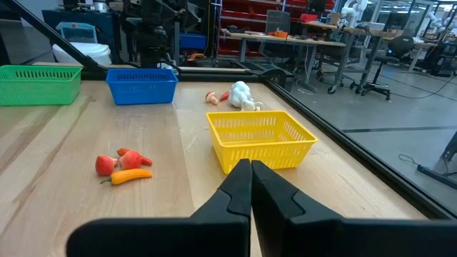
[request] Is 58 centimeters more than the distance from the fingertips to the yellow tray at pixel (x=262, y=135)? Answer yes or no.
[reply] Yes
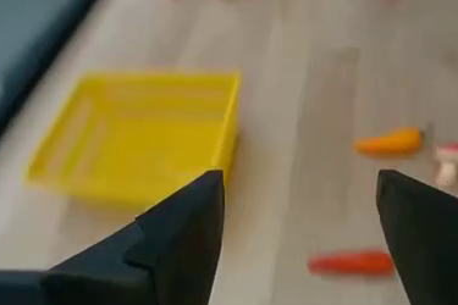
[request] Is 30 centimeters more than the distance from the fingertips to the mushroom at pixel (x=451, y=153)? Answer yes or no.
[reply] Yes
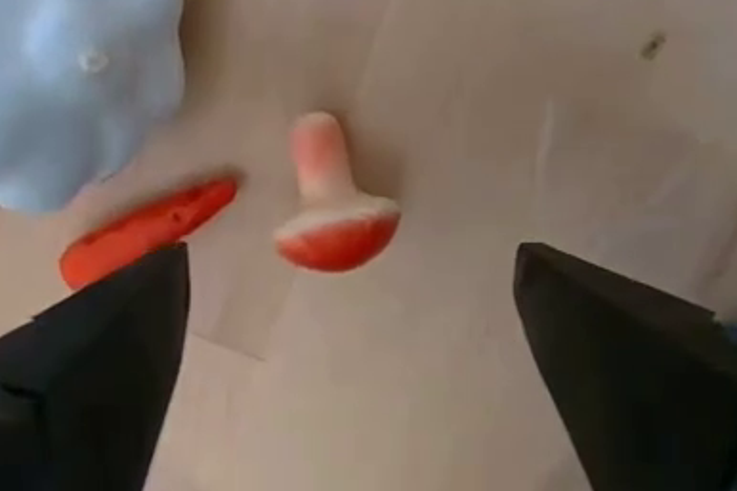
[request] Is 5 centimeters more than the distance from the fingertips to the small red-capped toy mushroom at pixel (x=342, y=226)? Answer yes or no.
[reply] Yes
